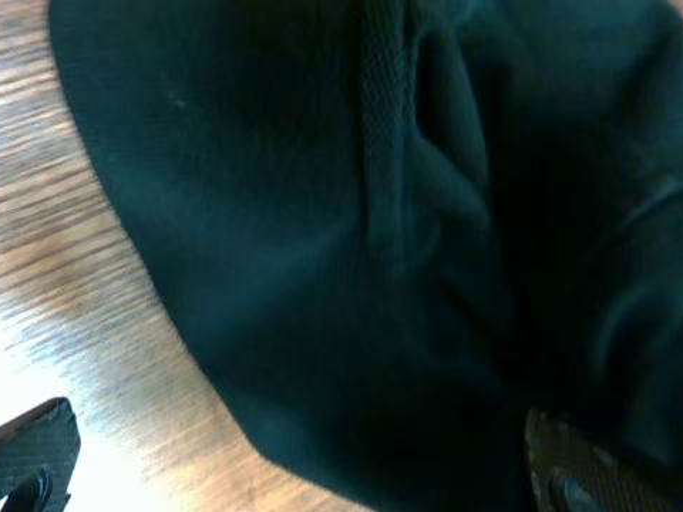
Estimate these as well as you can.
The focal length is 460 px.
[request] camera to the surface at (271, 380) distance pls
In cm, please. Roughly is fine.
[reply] 14
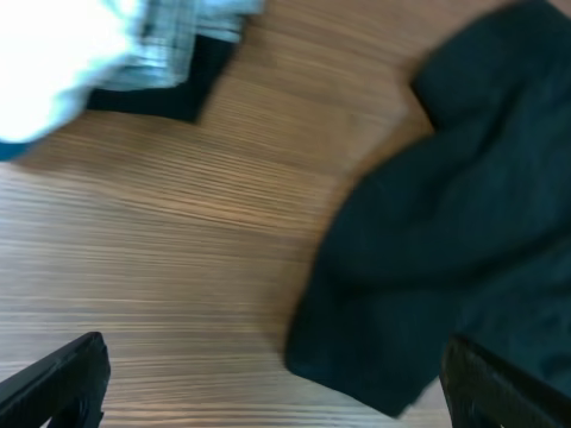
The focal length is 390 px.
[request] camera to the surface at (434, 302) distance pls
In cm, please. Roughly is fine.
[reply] 32
